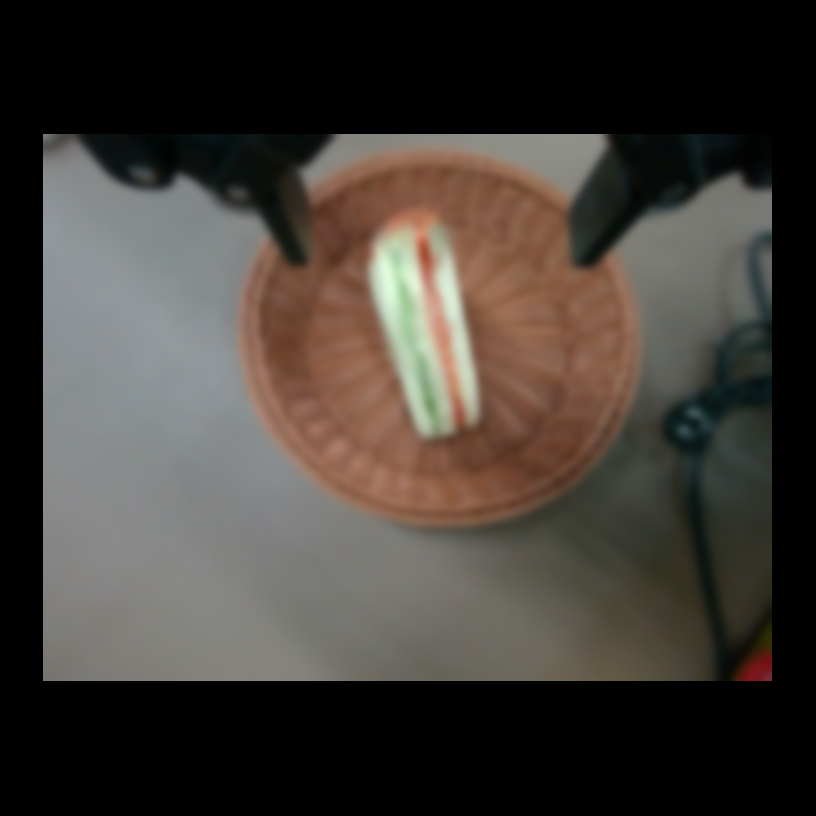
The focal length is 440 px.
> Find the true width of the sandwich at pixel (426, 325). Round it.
~0.05m
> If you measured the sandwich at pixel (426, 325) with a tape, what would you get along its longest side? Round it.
~0.15m
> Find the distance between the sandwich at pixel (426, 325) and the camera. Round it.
~0.28m
